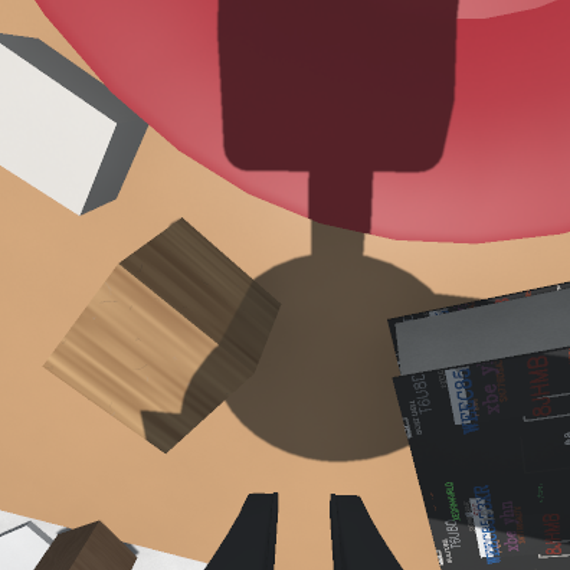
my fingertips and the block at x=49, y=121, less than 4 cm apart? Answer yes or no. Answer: no
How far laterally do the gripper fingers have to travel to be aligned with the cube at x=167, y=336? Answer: left 3.1 cm
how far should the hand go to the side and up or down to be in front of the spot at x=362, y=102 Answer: right 1.3 cm and up 8.3 cm
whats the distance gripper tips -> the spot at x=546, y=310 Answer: 7.8 cm
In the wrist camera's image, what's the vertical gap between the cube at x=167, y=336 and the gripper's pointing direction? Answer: up 3.4 cm
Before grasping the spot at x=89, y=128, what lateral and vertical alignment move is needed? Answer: left 4.9 cm and up 7.8 cm
